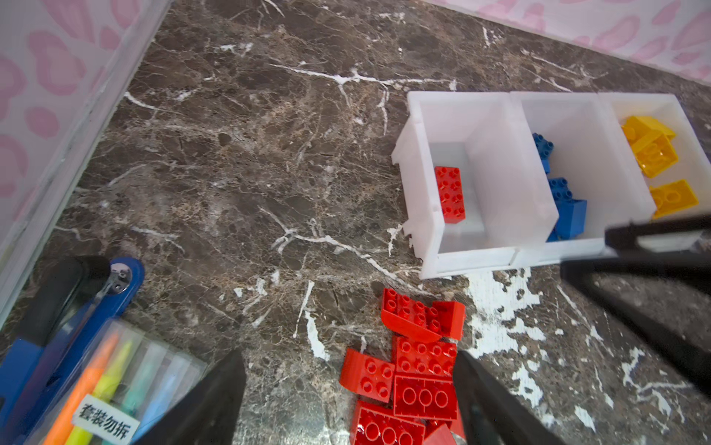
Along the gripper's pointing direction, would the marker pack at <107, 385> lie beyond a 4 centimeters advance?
yes

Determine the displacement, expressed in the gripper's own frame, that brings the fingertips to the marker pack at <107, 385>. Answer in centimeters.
left by 20.5 centimeters, down by 12.5 centimeters, forward by 6.8 centimeters

